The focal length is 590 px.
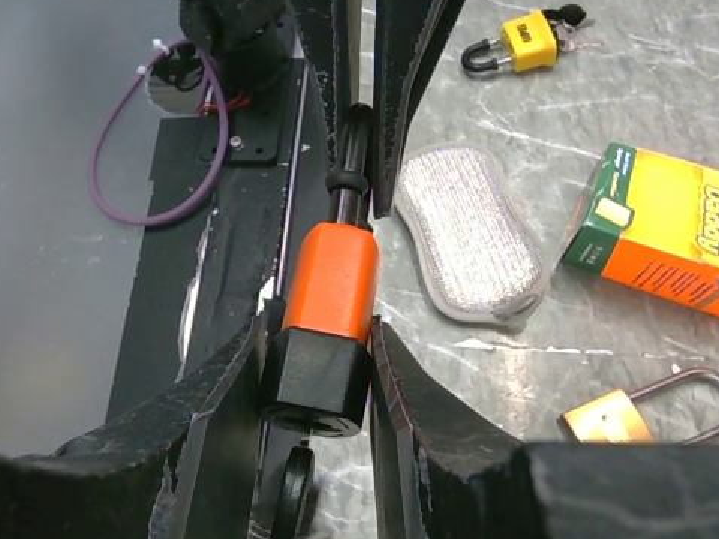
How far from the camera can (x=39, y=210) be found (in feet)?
1.674

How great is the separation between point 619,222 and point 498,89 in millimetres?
187

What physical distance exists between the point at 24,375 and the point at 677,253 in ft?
1.585

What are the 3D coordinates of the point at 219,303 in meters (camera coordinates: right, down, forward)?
(-0.111, 0.027, 0.464)

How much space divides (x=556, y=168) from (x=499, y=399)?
19.6 cm

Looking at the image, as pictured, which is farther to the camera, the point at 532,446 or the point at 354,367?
the point at 354,367

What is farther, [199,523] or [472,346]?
[472,346]

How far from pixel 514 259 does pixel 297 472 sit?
349 mm

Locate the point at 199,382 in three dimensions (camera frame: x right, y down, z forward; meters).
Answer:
(-0.028, 0.020, 0.101)

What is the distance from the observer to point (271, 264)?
1.558 ft

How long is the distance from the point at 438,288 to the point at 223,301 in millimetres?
168

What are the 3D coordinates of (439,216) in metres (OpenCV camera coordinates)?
(0.062, -0.041, 0.459)

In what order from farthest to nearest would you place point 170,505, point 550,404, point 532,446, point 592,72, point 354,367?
point 592,72, point 550,404, point 354,367, point 170,505, point 532,446

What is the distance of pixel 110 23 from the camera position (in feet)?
1.930

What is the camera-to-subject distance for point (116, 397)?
0.441 metres

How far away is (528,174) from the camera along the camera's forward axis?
0.486 meters

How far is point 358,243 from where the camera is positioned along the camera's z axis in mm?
129

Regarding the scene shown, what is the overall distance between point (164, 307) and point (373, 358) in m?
0.378

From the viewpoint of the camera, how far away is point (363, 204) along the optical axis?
15.3 centimetres

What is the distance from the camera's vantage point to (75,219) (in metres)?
0.504

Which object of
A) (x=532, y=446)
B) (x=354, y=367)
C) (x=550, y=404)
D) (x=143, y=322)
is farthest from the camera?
(x=143, y=322)

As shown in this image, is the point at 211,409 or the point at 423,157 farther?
the point at 423,157

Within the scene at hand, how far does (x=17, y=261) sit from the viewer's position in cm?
49.4
